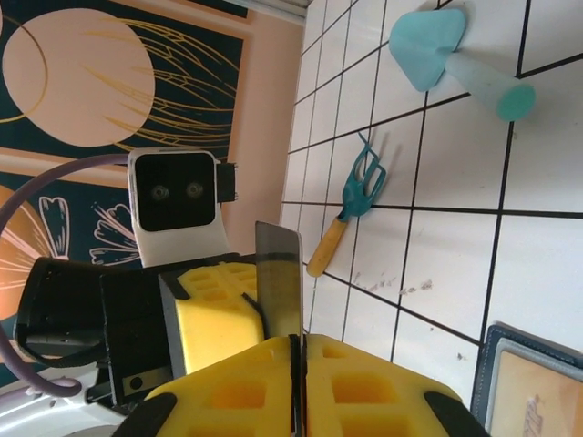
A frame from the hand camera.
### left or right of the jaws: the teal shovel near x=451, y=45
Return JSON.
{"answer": "right"}

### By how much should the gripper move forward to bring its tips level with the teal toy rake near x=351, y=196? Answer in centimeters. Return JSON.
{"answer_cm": 35.7}

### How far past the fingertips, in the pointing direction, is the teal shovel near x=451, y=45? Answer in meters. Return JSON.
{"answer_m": 0.290}

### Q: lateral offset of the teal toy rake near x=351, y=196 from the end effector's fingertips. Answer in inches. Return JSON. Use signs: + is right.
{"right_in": 2.9}

